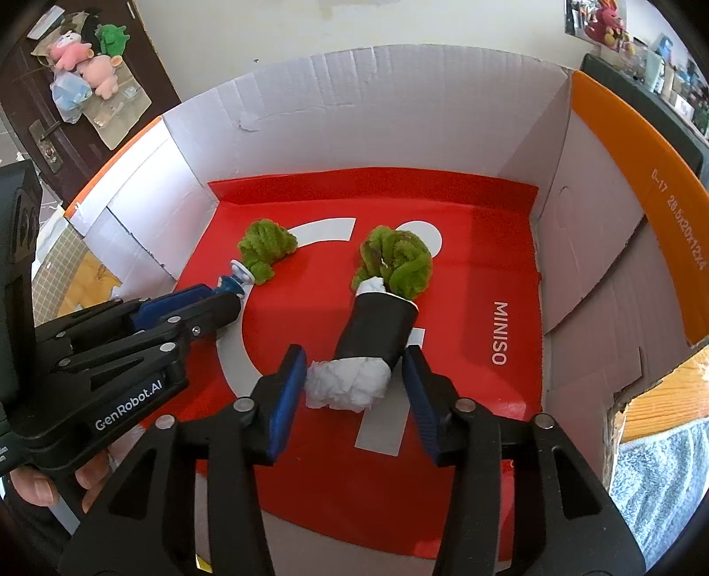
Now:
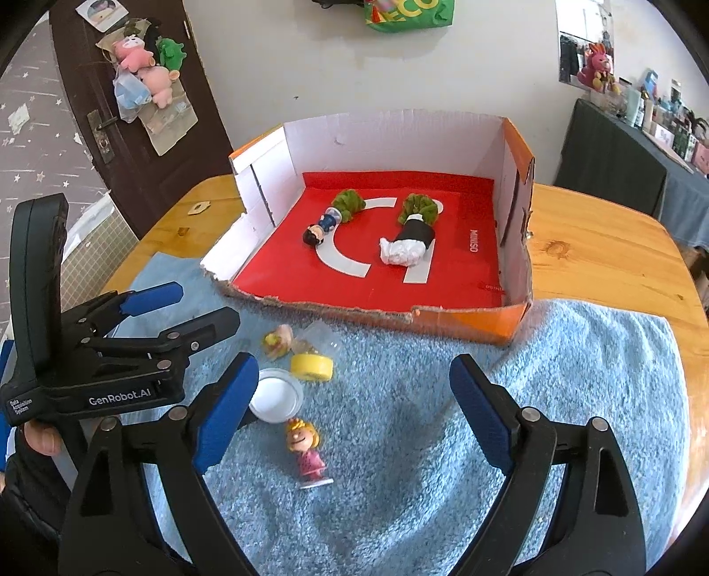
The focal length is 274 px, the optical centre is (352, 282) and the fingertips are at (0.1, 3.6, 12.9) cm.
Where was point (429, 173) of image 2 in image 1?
[415, 170]
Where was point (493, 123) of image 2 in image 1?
[549, 76]
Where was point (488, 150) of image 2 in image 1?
[533, 128]
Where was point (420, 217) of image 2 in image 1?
[385, 289]
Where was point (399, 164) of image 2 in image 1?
[360, 155]
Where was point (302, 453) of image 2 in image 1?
out of view
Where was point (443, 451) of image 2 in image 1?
out of view
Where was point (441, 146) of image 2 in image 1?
[439, 118]
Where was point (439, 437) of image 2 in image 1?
out of view
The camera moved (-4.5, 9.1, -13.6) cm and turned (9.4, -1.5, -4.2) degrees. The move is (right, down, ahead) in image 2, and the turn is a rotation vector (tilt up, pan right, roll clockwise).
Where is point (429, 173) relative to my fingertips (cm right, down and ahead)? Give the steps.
In image 1: (415, 170)
Lens distortion: too large to triangulate
Depth ~ 30.1 cm
Right of the camera ~ 9.2 cm
Down from the camera ~ -13.2 cm
Offset = (right, down, depth) - fingertips = (9.2, -13.2, 30.1) - (0.1, 3.6, 12.9) = (9.1, -16.8, 17.2) cm
Between the fingers? no
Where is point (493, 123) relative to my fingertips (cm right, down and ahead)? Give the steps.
In image 1: (549, 76)
Lens distortion: too large to triangulate
Depth ~ 22.4 cm
Right of the camera ~ 14.8 cm
Down from the camera ~ -16.7 cm
Offset = (right, down, depth) - fingertips = (14.8, -16.7, 22.4) - (0.1, 3.6, 12.9) = (14.7, -20.3, 9.5) cm
Between the fingers? no
